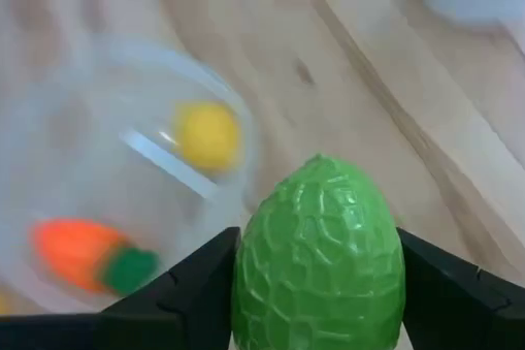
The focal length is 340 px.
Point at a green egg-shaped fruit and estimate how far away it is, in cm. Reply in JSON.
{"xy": [320, 278], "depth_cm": 7.4}
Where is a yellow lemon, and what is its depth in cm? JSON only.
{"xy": [208, 136], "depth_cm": 21.0}
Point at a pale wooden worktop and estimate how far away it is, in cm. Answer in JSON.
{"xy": [456, 134], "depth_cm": 23.5}
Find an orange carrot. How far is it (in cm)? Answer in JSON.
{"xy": [74, 253], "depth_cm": 19.9}
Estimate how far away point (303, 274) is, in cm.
7.5
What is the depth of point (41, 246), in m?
0.206
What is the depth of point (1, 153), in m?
0.278
